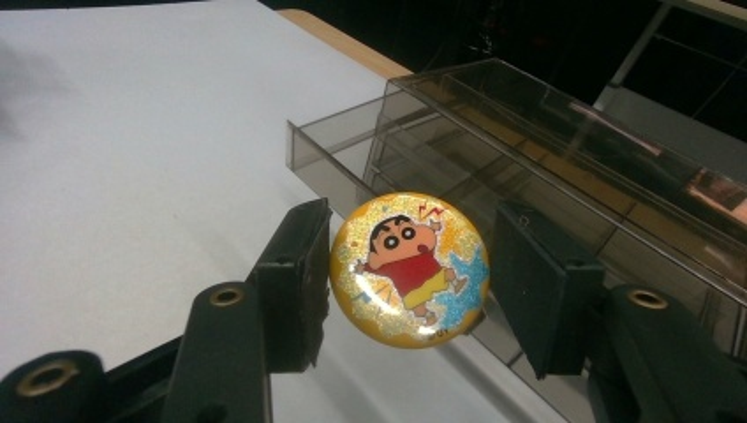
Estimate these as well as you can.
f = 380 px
<question>The round cartoon badge width?
A. 1.5 centimetres
B. 2.3 centimetres
C. 3.6 centimetres
D. 5.6 centimetres</question>
<answer>C</answer>
